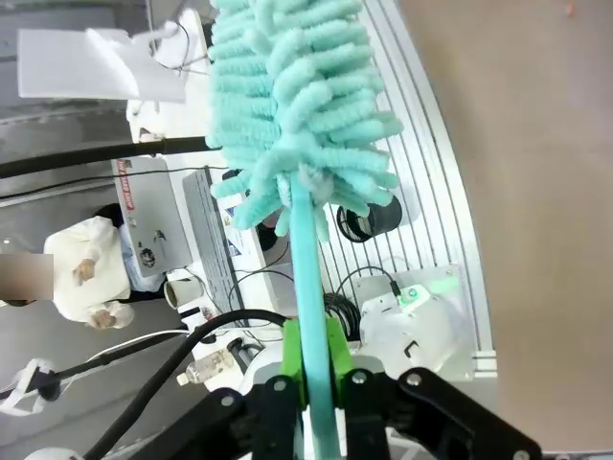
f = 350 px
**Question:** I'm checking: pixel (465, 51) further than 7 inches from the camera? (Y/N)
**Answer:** Y

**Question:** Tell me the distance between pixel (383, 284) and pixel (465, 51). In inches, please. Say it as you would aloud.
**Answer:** sixteen inches

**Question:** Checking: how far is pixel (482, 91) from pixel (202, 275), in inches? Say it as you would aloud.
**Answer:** thirty-three inches

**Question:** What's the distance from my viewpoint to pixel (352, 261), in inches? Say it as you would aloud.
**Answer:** twenty-five inches

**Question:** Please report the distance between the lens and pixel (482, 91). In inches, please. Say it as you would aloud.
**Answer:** fifteen inches

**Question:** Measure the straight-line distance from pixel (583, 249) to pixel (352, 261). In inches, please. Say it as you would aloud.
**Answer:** sixteen inches

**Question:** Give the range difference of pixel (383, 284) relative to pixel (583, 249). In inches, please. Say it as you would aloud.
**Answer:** eleven inches

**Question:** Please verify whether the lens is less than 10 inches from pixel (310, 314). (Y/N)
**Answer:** Y

